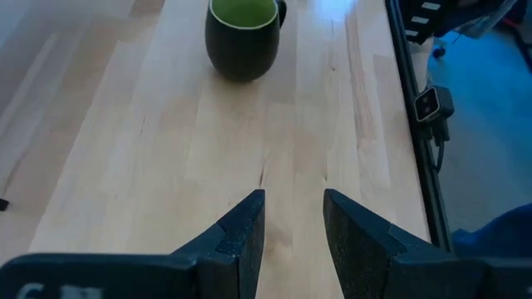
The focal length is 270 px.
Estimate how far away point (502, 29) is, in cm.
205.4
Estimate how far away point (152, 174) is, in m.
0.332
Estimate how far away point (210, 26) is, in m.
0.337
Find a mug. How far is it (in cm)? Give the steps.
Pixel: (261, 13)
Endpoints: (205, 41), (278, 41)
Apparent size = 278 − 205 = 73 px
Real size ≈ 9.7 cm
Depth = focal length × real size / apparent size = 270 × 9.7 / 73 = 35.9 cm
